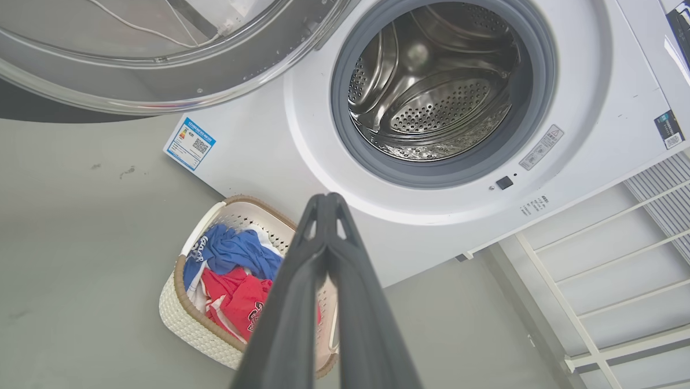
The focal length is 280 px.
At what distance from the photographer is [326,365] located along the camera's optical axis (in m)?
0.449

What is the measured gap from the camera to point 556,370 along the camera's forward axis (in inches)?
61.97

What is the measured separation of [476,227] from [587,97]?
0.285 m

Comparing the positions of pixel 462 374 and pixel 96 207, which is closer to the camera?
pixel 96 207

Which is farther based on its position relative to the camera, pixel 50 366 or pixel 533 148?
pixel 533 148

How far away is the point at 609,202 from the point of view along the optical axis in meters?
1.574

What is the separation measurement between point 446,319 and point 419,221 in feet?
2.194

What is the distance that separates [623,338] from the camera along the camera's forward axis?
4.993 ft

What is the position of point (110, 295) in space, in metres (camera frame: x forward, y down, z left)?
(0.424, 0.157, 0.362)

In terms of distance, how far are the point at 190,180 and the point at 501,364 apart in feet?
4.447

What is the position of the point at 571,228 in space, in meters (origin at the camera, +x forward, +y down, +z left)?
(1.705, 0.207, -1.362)

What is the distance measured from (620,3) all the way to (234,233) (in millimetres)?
690

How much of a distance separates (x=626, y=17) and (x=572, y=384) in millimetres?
1995

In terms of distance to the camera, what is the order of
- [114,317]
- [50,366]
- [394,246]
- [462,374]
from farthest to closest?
[462,374]
[394,246]
[114,317]
[50,366]

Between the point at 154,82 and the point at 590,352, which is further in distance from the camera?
the point at 590,352

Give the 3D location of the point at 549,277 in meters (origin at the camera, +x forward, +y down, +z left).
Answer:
(1.759, 0.512, -1.258)

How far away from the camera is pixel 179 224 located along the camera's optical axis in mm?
557

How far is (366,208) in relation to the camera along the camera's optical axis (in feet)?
1.951

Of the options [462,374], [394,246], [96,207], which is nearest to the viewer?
[96,207]

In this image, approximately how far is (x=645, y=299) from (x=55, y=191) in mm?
2368

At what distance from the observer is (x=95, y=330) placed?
0.392 metres

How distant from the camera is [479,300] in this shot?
1.368 meters

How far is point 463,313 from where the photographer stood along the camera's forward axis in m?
1.193
